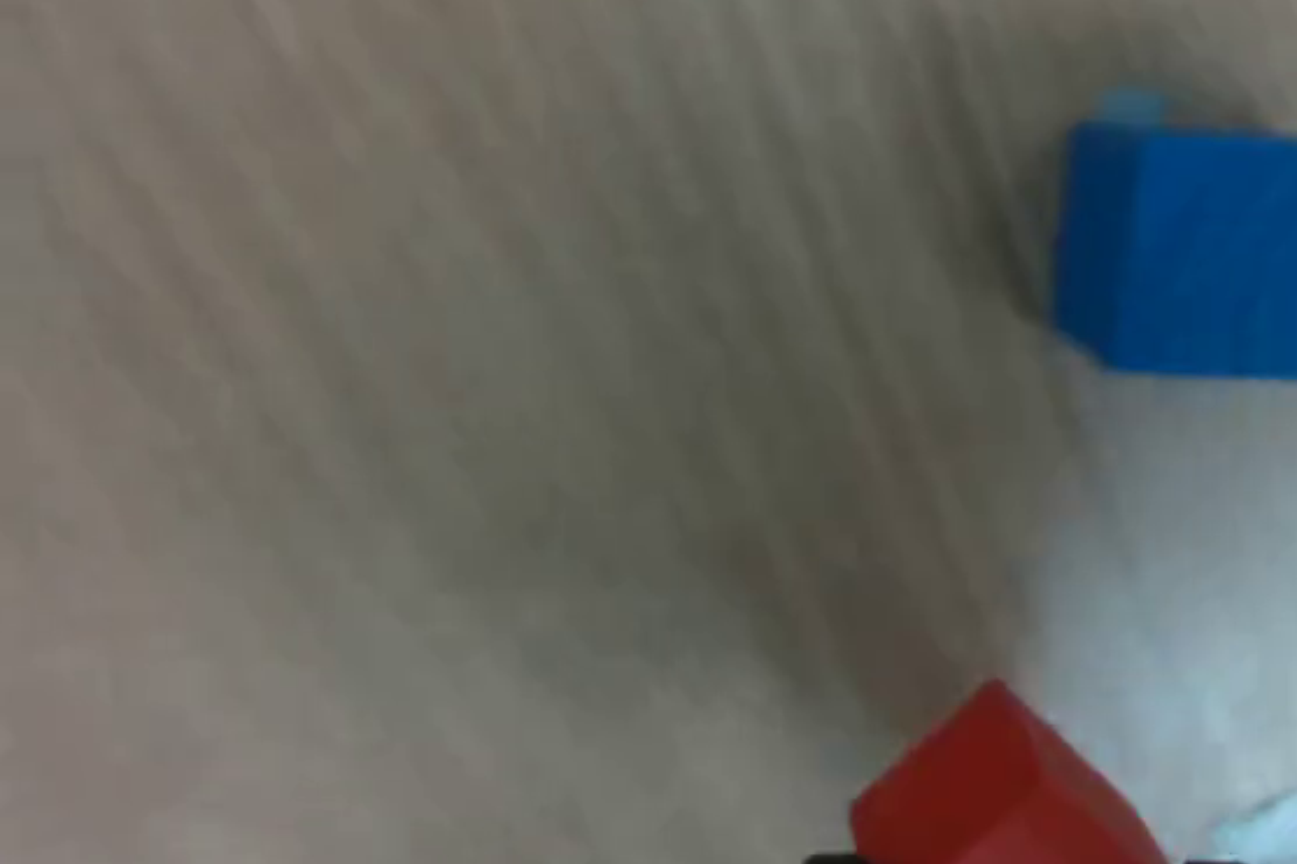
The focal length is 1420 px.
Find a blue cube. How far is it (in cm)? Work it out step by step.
Pixel: (1214, 248)
Edges: (1200, 373), (1226, 134)
Size in the image = √((1226 - 1200)² + (373 - 134)²) = 240 px
Physical size ≈ 2.5 cm
Distance from the camera = focal length · physical size / size in the image = 1420 · 2.5 / 240 = 14.8 cm
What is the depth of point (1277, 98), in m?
0.168
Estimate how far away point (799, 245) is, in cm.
17.2
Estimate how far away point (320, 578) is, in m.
0.184
